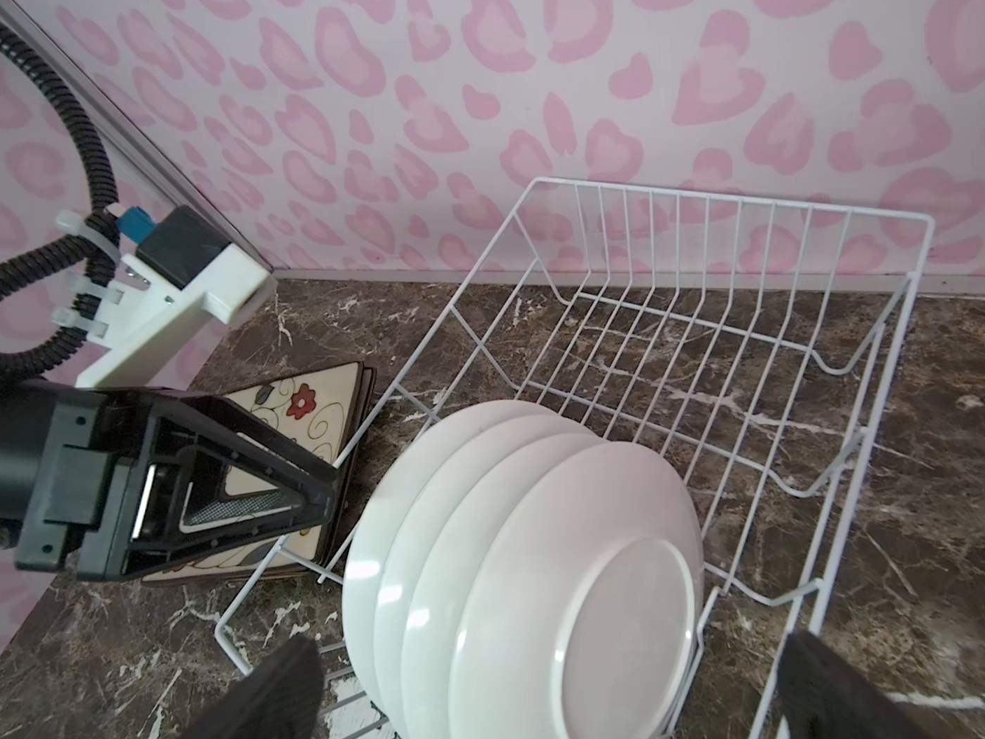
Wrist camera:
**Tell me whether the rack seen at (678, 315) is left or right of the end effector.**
right

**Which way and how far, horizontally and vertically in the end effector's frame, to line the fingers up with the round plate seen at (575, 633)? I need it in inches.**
right by 0.5in, then down by 3.9in

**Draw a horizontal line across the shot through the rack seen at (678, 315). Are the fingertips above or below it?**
below

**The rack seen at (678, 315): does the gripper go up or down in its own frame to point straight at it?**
down

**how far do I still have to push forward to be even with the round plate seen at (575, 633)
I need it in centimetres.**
8.4cm

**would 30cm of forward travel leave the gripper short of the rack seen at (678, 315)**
yes

